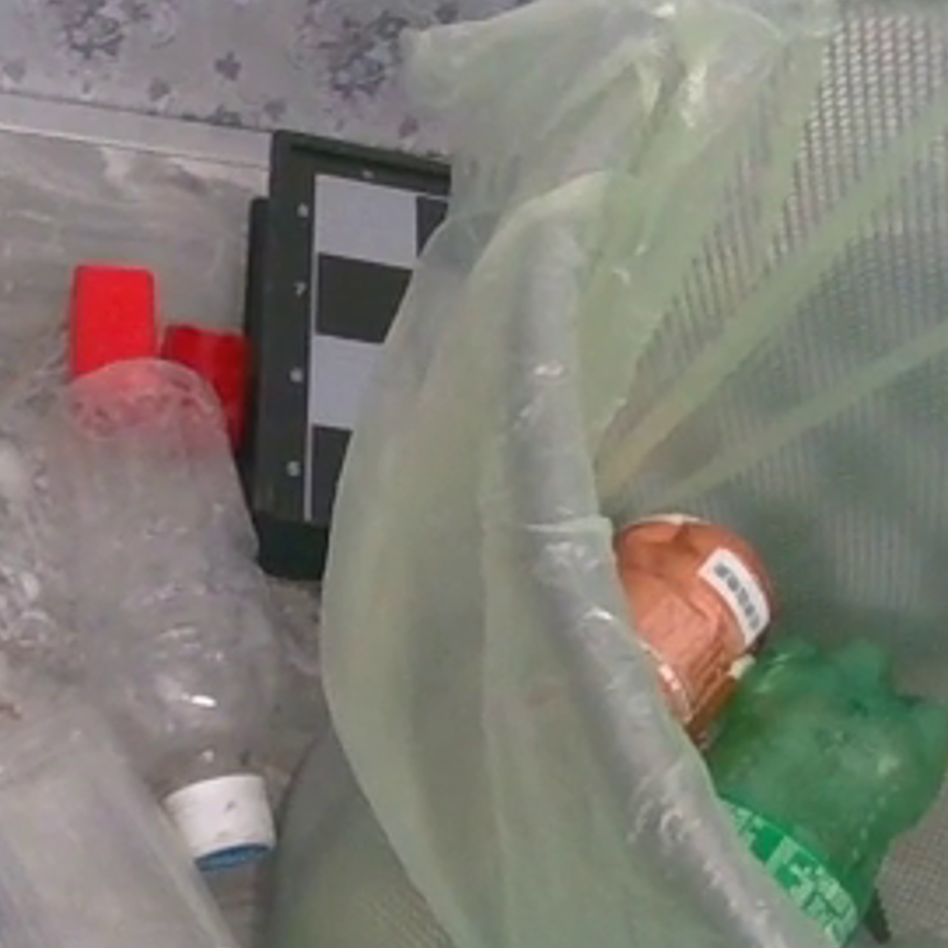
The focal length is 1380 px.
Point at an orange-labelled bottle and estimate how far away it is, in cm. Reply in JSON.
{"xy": [687, 613], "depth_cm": 38.7}
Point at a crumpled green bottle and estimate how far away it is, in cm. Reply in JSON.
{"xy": [823, 771], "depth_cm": 37.3}
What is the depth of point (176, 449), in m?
0.451
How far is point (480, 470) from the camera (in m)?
0.192
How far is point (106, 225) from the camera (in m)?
0.560
